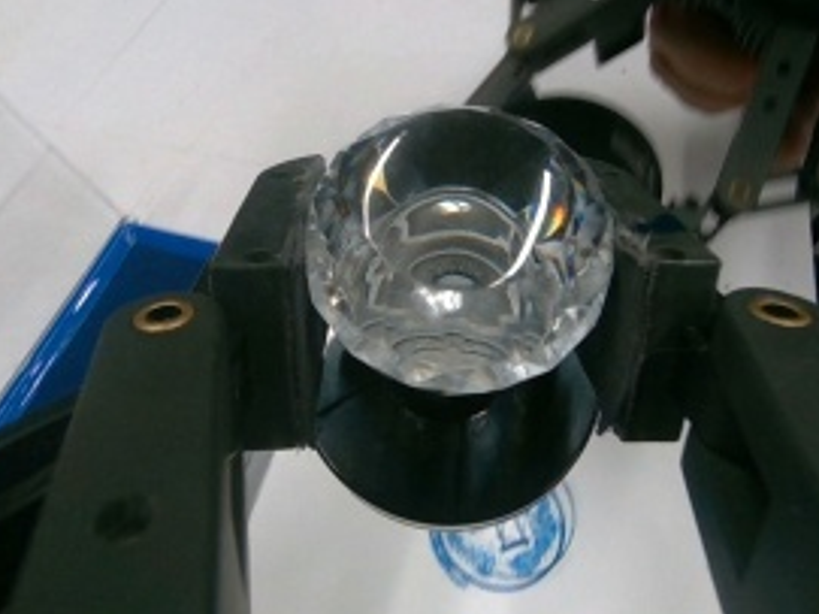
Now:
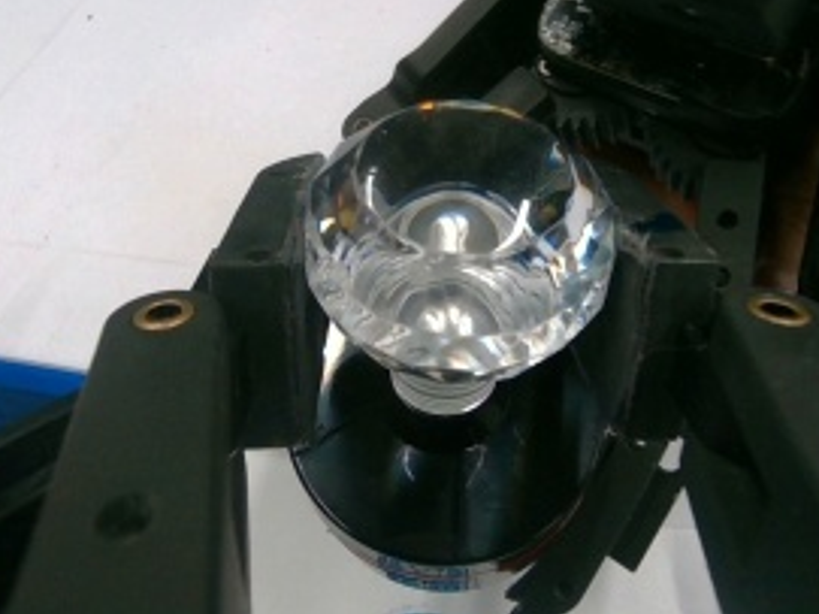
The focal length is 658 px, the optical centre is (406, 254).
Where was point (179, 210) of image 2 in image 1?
[306, 130]
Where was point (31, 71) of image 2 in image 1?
[170, 5]
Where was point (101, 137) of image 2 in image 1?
[235, 66]
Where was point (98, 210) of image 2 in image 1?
[236, 125]
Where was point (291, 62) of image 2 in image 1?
[401, 13]
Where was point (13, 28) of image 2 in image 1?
out of view
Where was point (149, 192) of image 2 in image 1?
[279, 114]
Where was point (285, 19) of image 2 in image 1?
out of view
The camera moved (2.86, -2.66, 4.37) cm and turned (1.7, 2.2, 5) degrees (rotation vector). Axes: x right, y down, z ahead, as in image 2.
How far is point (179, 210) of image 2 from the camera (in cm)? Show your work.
Match in image 1: (306, 130)
Lens distortion: small
With the camera's turn undone = (306, 130) rotated by (-1.7, -2.2, -5) degrees = (271, 160)
Disparity in x = 271 - 179 = 92 px
Pixels from centre = 271 - 406 = -135 px
Depth = (focal length · move right - pixels from centre · move ahead) / disparity = (658 · 2.86 - (-135) · 4.37) / 92 = (1881.88 - (-589.95)) / 92 = 2471.83 / 92 = 26.9 cm
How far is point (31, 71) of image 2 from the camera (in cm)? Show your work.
Match in image 1: (170, 5)
Lens distortion: small
With the camera's turn undone = (170, 5) rotated by (-1.7, -2.2, -5) degrees = (124, 46)
Disparity in x = 124 - 31 = 93 px
Pixels from centre = 124 - 406 = -282 px
Depth = (focal length · move right - pixels from centre · move ahead) / disparity = (658 · 2.86 - (-282) · 4.37) / 93 = (1881.88 - (-1232.34)) / 93 = 3114.22 / 93 = 33.5 cm
